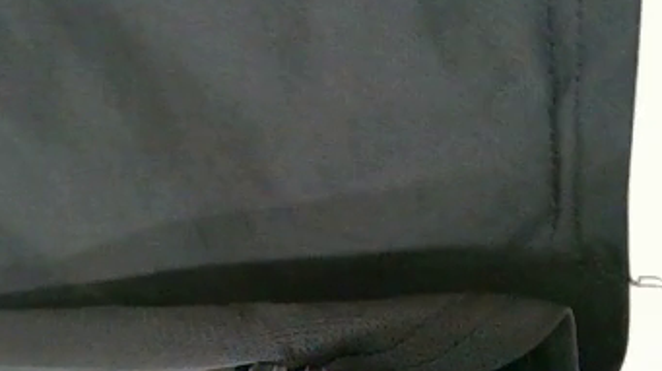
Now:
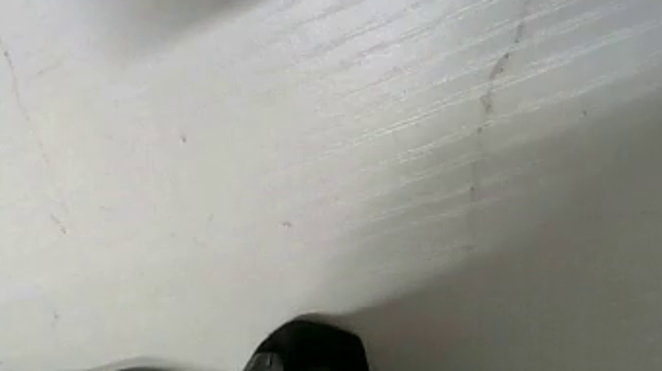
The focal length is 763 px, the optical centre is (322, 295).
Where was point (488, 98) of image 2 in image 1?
out of view
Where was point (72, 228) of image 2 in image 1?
out of view
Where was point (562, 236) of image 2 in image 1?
out of view
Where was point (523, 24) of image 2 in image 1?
out of view
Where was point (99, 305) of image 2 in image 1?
out of view
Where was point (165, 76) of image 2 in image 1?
out of view
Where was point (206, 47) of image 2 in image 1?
out of view
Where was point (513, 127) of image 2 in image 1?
out of view
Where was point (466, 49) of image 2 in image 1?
out of view
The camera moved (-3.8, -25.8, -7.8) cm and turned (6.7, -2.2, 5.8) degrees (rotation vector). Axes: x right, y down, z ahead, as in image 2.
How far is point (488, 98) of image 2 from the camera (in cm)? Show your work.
In image 1: out of view, so can't triangulate
Depth ≈ 11.7 cm
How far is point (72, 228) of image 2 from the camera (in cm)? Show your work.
In image 1: out of view, so can't triangulate
Depth ≈ 16.2 cm
